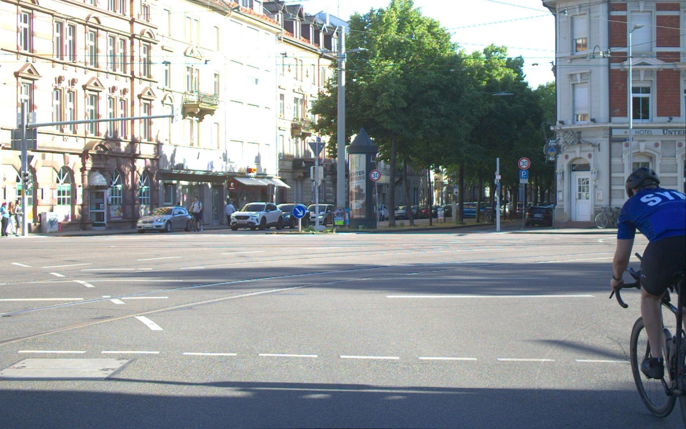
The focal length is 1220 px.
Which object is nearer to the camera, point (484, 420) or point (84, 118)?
point (484, 420)

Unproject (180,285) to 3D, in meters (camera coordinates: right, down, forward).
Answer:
(-2.47, 1.14, 18.82)

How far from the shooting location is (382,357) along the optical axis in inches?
437

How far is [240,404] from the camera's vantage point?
857 cm

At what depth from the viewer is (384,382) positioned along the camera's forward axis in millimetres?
9589

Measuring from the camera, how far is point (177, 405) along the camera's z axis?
848 cm

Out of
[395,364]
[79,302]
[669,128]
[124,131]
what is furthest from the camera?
[124,131]

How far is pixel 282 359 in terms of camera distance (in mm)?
10716

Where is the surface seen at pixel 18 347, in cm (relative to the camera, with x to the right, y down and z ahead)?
(-296, 125, 1127)

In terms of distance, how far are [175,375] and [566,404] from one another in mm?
3057

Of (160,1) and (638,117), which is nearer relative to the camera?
(638,117)

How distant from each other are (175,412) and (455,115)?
61543 mm

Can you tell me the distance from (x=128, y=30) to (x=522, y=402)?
65.2 m

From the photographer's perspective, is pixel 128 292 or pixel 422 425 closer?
pixel 422 425

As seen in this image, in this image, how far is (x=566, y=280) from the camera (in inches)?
784

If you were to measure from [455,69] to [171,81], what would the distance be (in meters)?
18.8

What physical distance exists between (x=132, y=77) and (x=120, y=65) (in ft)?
4.09

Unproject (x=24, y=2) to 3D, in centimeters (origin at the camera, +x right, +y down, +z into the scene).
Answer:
(-1562, -1015, 6038)

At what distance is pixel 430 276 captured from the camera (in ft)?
67.8

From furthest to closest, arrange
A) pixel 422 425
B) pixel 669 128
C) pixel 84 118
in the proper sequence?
pixel 84 118 → pixel 669 128 → pixel 422 425

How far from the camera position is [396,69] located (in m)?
66.0

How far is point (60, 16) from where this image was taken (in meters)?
63.7

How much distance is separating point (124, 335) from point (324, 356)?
2.38m
